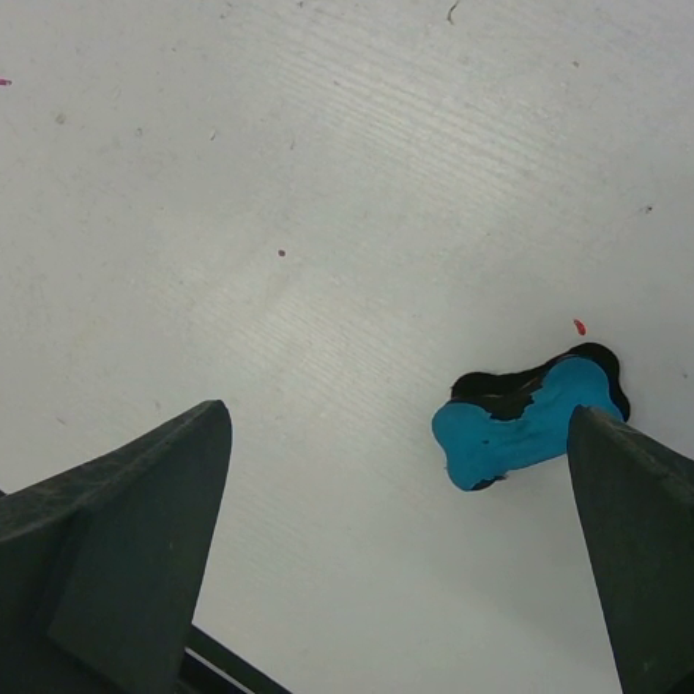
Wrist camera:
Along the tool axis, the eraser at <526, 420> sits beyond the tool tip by 5.4 cm.
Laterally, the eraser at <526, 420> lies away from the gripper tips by 4.9 cm right.
